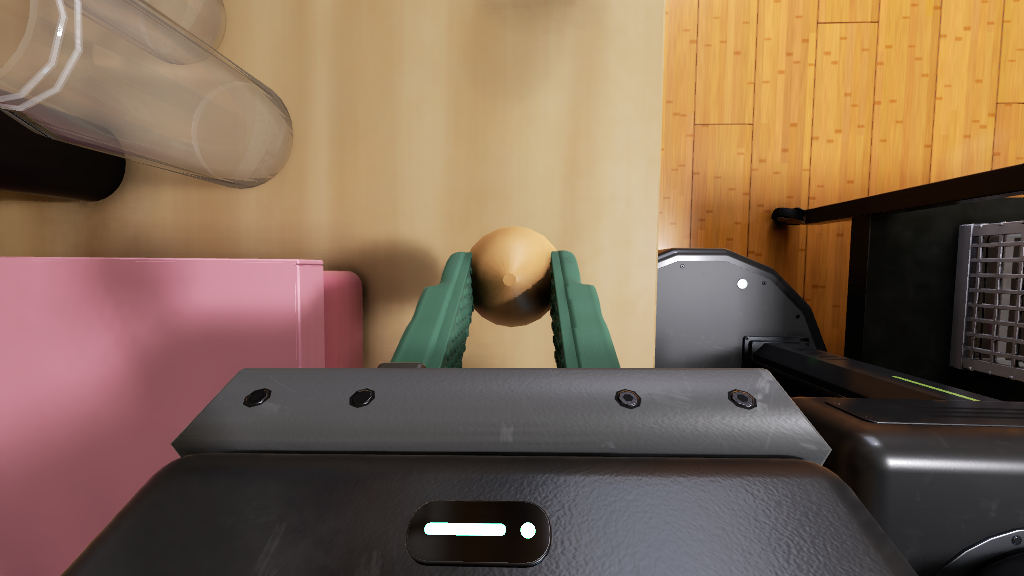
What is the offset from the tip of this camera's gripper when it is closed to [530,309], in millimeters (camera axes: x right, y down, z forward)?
(7, 16, -17)

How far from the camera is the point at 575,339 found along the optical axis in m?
0.10

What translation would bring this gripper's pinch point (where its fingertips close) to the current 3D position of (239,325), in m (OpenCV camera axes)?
(-0.146, 0.027, 0.036)

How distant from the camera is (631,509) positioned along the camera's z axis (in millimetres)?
52

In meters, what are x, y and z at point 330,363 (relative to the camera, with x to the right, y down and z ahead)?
(-0.119, 0.049, 0.244)

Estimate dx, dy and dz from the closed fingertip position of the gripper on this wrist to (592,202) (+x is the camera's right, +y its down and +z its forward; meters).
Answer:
(0.061, -0.058, 0.121)

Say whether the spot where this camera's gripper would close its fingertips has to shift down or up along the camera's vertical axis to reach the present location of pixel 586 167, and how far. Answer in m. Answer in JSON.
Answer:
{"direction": "up", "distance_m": 0.084}

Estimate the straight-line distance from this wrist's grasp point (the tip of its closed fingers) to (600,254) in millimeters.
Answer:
142

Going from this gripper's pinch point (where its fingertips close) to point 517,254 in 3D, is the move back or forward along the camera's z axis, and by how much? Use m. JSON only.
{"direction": "back", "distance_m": 0.022}

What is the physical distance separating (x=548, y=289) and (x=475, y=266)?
0.03 metres

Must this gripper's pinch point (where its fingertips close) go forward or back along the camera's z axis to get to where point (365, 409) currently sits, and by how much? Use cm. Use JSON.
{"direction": "back", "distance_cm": 9.4}

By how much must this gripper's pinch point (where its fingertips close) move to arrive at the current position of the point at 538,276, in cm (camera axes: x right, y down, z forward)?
(1.0, 0.3, -2.1)

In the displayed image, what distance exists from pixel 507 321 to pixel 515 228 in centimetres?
4.0

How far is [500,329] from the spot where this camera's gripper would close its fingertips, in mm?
136

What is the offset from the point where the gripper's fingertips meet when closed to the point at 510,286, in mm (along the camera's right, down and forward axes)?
(-1, 7, -25)

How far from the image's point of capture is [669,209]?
1.02m

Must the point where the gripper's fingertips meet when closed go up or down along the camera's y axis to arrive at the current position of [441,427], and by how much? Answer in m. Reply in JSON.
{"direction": "down", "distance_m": 0.032}

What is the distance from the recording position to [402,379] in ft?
0.25

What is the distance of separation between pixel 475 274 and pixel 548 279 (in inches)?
1.13

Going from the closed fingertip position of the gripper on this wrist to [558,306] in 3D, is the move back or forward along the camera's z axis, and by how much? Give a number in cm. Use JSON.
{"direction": "back", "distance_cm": 4.3}
